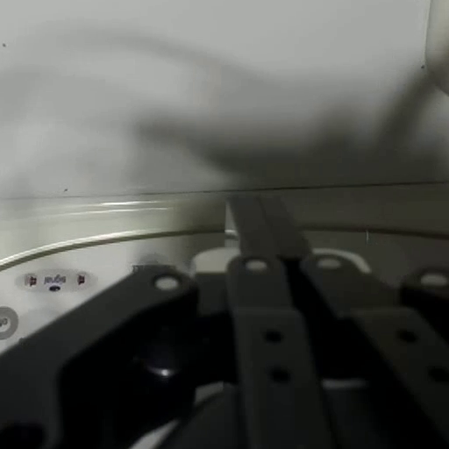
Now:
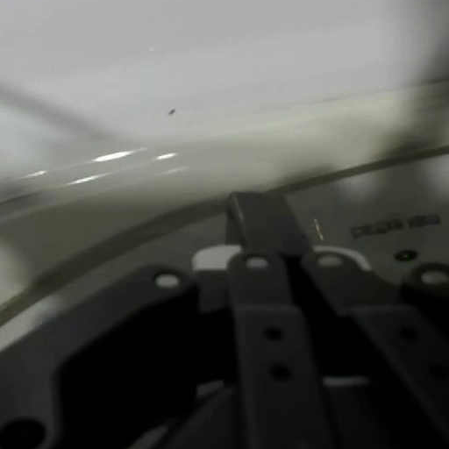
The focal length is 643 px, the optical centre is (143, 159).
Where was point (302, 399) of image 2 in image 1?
on the gripper
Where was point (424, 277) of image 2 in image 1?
on the gripper
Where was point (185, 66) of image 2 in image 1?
[74, 169]
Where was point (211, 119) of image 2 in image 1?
[88, 195]
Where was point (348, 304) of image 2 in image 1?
on the gripper
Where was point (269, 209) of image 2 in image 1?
on the gripper
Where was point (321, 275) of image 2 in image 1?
on the gripper
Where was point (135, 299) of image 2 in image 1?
on the gripper
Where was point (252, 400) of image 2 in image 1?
on the gripper
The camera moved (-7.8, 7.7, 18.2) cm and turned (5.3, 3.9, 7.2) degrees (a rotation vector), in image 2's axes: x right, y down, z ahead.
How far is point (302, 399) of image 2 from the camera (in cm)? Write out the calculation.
Same point in image 1: it moves with the camera, so can't triangulate
Estimated depth ≈ 8.3 cm
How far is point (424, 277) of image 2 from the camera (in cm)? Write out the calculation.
Same point in image 1: it moves with the camera, so can't triangulate
Estimated depth ≈ 12.1 cm
